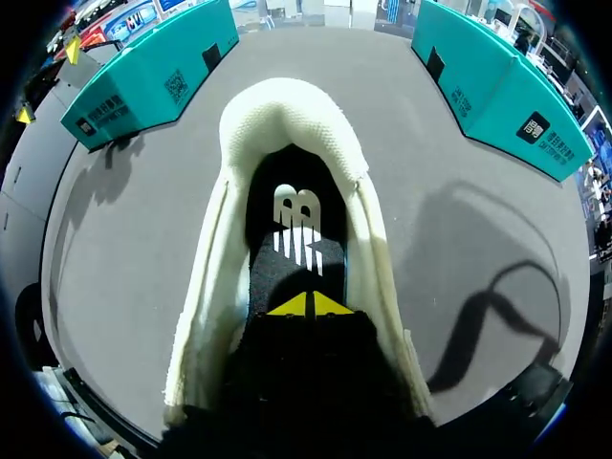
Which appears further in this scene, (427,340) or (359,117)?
(359,117)

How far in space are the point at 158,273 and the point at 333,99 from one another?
0.273m

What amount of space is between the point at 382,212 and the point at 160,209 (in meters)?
0.225

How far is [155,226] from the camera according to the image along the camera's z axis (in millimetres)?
172

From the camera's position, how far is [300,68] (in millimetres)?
244

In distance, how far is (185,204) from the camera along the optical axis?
0.177 meters

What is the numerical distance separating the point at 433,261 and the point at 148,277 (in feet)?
0.896

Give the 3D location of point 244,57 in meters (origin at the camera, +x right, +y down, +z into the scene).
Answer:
(-0.123, -0.303, 0.273)

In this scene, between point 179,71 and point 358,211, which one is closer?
point 358,211

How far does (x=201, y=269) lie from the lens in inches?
2.88

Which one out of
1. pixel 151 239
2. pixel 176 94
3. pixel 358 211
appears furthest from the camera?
pixel 176 94

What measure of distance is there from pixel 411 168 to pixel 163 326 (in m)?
0.290

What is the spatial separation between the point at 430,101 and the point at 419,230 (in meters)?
0.201

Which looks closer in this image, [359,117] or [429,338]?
[429,338]

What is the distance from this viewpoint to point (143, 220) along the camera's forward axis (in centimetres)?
17.5

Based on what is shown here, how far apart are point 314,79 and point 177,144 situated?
0.202 metres

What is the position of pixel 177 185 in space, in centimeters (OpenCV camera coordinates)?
(-14.6, -3.9, 18.6)

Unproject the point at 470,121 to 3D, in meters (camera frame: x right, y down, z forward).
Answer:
(0.201, -0.124, 0.172)

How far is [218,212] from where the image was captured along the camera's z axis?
80 mm

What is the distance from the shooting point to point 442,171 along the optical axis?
6.96 inches

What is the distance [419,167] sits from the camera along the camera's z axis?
0.586 ft

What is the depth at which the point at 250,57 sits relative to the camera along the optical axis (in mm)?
271

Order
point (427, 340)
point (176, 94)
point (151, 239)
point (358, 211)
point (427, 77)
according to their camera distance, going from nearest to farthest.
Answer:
point (358, 211) < point (427, 340) < point (151, 239) < point (176, 94) < point (427, 77)
